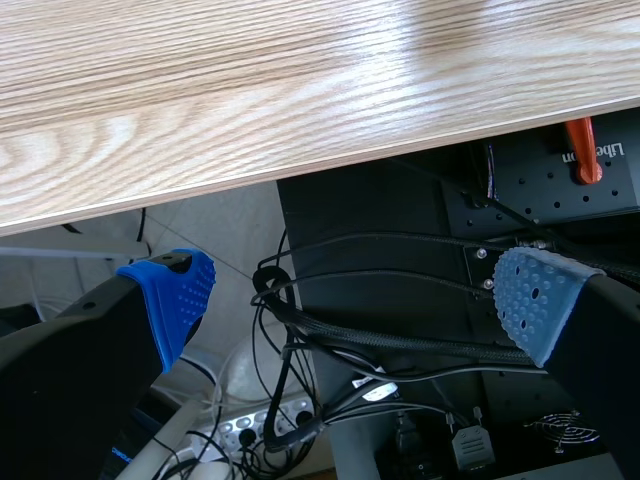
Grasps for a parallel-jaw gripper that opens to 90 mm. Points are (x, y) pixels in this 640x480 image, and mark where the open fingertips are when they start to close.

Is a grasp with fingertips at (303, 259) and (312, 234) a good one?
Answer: No

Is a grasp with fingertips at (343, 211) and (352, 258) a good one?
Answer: Yes

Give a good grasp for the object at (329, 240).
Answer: [[333, 210], [351, 262]]

